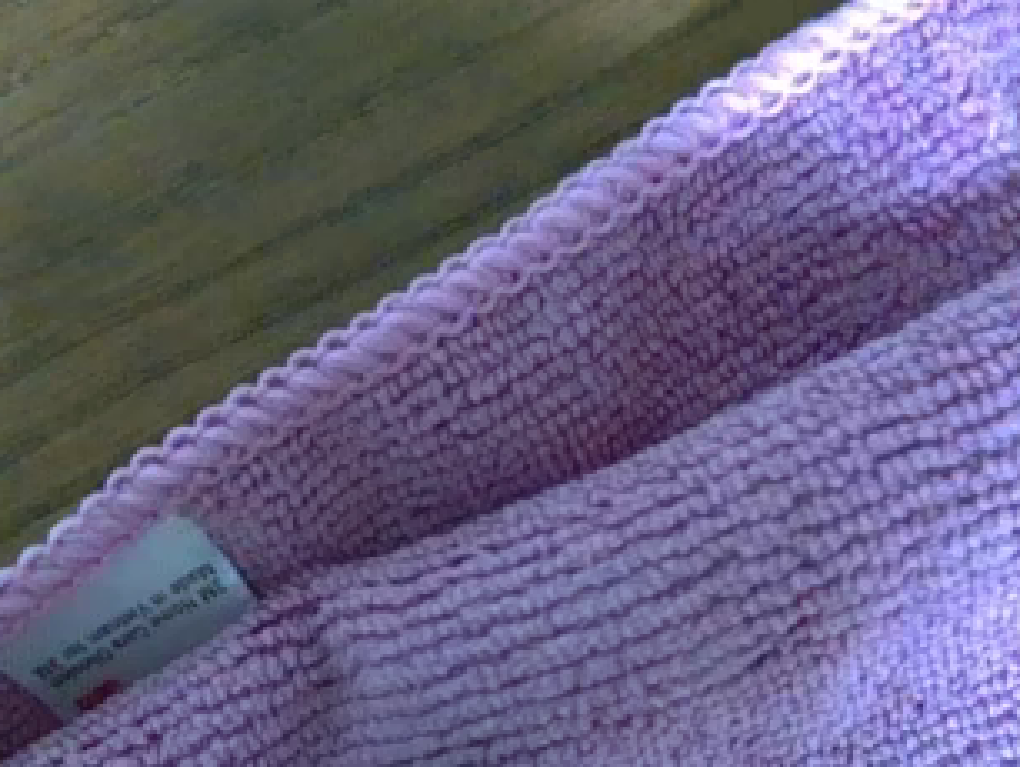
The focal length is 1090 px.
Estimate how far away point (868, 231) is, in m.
0.089
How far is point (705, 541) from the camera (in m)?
0.083
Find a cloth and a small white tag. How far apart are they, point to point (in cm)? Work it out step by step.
Cloth: pixel (881, 541), depth ≈ 8.1 cm
Small white tag: pixel (155, 601), depth ≈ 9.0 cm
Difference across the image ≈ 5.7 cm
Depth difference = 9.0 − 8.1 = 0.9 cm
Straight-line distance = √(difference across the image² + depth difference²) = √(5.7² + 0.9²) = 5.8 cm
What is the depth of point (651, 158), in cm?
8.7
